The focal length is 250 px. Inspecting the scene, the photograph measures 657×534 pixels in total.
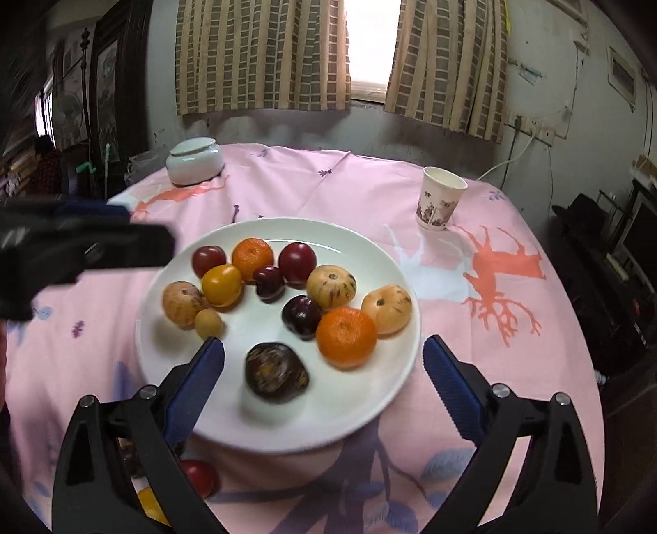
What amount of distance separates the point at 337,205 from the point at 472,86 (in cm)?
72.9

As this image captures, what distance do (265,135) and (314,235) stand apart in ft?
3.318

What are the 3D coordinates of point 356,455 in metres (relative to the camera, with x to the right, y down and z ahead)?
(0.021, 0.129, 0.139)

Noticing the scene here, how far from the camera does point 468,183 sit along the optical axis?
1.673 feet

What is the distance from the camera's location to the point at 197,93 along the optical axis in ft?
2.857

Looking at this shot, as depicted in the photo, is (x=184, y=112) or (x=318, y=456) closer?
(x=318, y=456)

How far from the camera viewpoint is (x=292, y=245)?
24.6 cm

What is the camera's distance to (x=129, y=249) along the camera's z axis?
0.229 feet

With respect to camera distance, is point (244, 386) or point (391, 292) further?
point (391, 292)

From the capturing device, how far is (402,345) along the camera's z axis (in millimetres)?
189

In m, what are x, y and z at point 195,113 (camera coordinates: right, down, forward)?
(-0.709, -0.844, 1.053)

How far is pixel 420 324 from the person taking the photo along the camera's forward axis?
7.54 inches

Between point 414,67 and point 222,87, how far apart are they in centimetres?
85.8

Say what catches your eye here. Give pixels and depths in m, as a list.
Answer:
- dark wrinkled fruit (277, 377): 0.158 m

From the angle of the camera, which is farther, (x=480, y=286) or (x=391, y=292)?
(x=480, y=286)

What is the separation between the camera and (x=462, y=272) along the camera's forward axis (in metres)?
0.279

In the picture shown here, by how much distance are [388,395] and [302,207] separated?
1.035 feet

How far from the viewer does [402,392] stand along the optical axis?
17.7 centimetres
